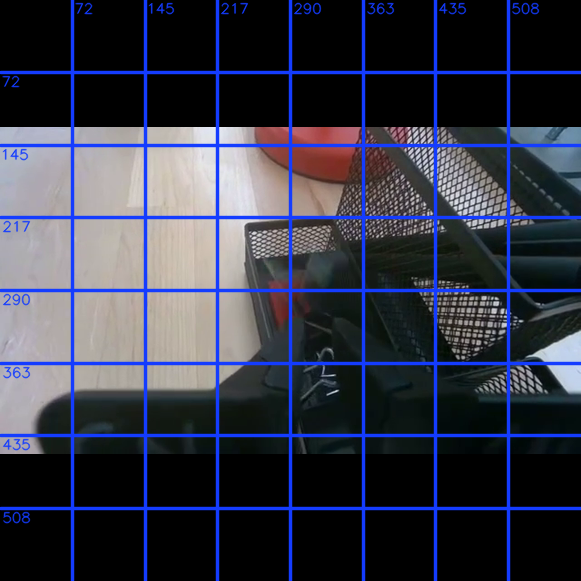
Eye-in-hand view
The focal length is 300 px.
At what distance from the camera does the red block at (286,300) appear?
16.5 cm
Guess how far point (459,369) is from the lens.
11.3 cm
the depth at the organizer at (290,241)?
17.9 cm
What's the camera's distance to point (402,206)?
12.5 cm
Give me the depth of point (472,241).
8.6 cm
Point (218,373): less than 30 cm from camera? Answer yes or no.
yes
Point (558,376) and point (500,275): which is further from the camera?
point (558,376)
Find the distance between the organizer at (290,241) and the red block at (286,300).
3.8 cm
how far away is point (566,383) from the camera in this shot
16.7 cm
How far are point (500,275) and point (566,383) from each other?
14.6 cm
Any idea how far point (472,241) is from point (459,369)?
5.4 cm
